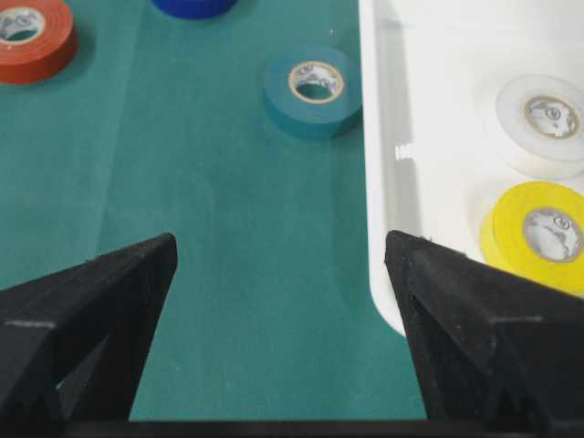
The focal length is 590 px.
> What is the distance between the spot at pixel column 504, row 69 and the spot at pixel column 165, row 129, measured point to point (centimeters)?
24.8 centimeters
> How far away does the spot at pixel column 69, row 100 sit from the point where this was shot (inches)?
15.4 inches
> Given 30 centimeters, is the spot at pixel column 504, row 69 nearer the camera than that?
no
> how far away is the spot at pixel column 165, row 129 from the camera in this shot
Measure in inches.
15.2 inches
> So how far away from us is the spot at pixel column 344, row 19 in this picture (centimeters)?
44.8 centimeters
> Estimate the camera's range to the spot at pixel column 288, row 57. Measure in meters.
0.406 meters
